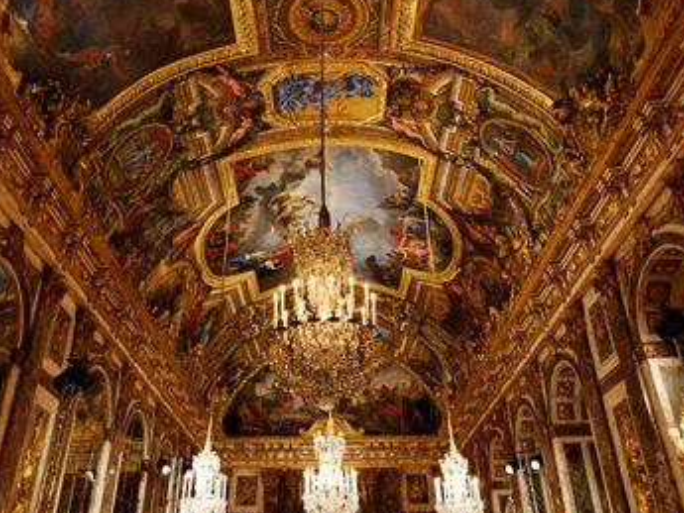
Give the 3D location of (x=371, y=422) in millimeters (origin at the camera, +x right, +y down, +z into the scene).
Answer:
(942, 5448, 20316)

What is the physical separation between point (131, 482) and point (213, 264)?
197 inches

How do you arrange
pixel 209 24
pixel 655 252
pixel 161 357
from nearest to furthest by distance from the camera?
1. pixel 655 252
2. pixel 209 24
3. pixel 161 357

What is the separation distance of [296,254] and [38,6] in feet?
14.0

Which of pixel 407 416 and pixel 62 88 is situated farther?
pixel 407 416

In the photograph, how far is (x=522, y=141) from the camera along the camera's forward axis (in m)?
9.95

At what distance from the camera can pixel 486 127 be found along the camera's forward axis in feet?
33.8

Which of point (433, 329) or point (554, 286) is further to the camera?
point (433, 329)

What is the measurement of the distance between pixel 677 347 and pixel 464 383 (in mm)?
9329

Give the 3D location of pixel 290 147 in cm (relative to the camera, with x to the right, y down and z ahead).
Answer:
(-100, -208, 1188)

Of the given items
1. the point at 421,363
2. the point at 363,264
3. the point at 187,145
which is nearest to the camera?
the point at 187,145

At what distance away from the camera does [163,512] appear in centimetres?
1383

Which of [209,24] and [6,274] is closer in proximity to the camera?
[6,274]

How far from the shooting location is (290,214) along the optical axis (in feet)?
45.0

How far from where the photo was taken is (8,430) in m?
7.16

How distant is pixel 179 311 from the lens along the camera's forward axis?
14247mm

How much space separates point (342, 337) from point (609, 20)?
16.4 ft

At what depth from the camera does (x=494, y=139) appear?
10396mm

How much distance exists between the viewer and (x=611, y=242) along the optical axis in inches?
330

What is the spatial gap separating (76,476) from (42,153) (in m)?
5.37

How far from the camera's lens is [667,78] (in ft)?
22.5

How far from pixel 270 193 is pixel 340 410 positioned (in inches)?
388

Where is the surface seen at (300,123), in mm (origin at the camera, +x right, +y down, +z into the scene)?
(-781, -2435, 11416)
